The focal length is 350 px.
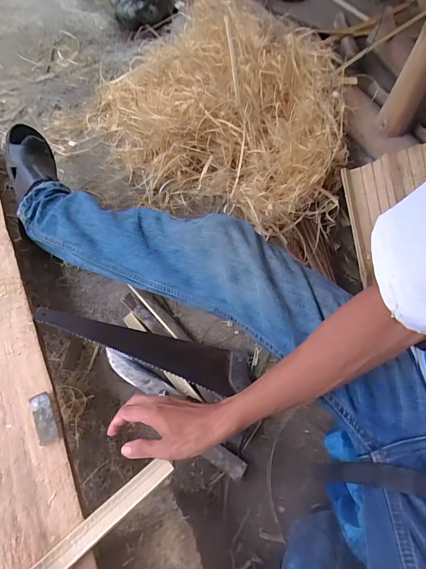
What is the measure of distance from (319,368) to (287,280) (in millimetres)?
151

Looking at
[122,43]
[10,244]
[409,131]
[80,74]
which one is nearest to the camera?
[10,244]

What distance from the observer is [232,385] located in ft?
2.093

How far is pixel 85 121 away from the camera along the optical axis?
0.954 m

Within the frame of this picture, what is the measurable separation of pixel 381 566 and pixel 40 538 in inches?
15.31

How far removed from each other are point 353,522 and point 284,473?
17.0cm

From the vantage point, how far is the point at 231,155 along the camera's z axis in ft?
2.742

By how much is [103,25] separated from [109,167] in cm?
70.6

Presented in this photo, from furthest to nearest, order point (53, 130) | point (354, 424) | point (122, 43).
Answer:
point (122, 43)
point (53, 130)
point (354, 424)

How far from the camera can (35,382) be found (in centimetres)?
52.6

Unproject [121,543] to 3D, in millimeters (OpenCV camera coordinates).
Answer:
(-125, 355, 464)

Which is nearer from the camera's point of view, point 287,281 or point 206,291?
point 287,281

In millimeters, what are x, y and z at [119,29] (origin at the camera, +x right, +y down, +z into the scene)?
(-323, -873, 1229)

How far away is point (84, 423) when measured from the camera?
61.3 cm

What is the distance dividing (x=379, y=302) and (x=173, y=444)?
0.279 meters

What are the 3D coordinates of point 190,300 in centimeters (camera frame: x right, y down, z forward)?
(-3.6, 2.6, 55.9)

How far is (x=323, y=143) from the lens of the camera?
0.755 metres

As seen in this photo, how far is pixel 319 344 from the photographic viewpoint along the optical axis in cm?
37.5

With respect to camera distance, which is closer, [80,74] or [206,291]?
[206,291]

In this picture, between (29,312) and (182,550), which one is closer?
(182,550)

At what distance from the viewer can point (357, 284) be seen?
0.802m

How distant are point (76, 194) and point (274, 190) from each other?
0.410 m

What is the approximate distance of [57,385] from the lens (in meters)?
0.641
